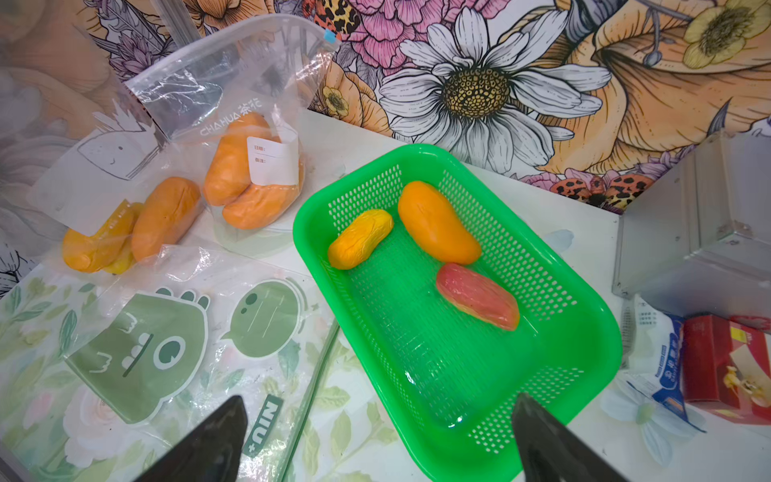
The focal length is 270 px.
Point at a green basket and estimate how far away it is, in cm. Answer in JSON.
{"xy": [362, 183], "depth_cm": 41.2}
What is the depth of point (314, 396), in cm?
36.2
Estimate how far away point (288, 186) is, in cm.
42.4
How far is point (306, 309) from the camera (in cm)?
41.2
